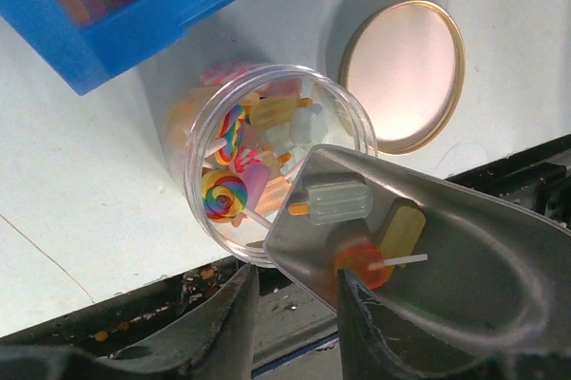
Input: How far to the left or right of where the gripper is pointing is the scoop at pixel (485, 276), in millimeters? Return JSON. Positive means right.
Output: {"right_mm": 83}
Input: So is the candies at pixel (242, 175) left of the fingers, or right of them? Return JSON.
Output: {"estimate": "left"}
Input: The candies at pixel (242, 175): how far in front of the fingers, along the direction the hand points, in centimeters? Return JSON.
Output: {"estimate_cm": 5}
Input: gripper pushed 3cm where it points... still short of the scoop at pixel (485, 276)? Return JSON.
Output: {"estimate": false}
